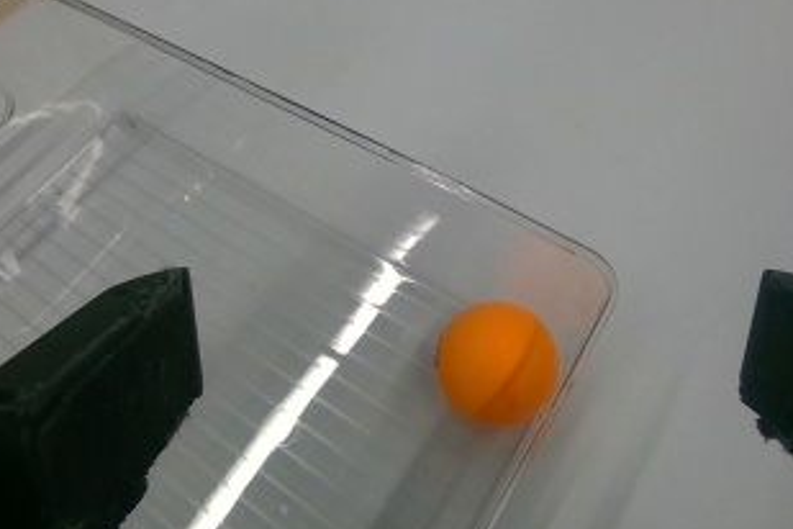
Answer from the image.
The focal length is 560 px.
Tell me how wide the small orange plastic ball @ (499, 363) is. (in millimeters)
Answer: 38 millimeters
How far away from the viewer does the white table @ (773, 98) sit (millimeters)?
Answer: 263 millimeters
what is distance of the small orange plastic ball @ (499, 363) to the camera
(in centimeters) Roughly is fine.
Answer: 17 centimeters
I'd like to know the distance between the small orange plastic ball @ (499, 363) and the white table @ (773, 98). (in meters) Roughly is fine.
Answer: 0.20 meters
